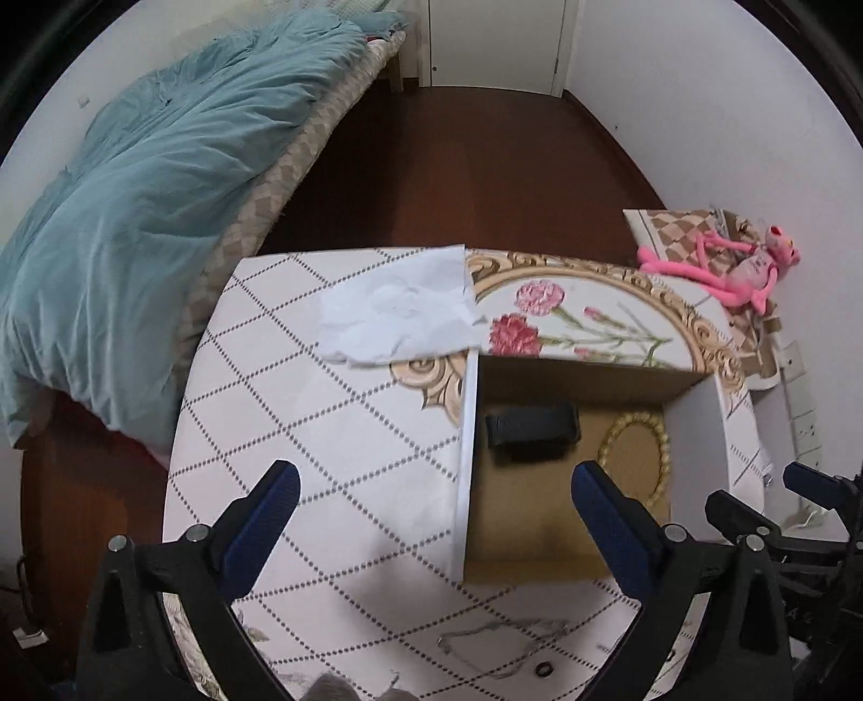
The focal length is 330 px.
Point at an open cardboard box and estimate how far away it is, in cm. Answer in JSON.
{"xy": [470, 448], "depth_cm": 15.5}
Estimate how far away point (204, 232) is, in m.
0.28
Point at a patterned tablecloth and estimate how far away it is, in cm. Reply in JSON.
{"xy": [324, 432], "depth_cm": 23.1}
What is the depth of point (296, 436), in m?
0.23
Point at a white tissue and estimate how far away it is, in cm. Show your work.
Location: (399, 318)
Edges: (318, 330), (473, 293)
Span in the image = √((473 - 318)² + (330 - 293)²) = 159 px
Actual span ≈ 13.3 cm
Depth = focal length · actual span / span in the image = 330 · 13.3 / 159 = 27.6 cm
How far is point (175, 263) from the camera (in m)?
0.23
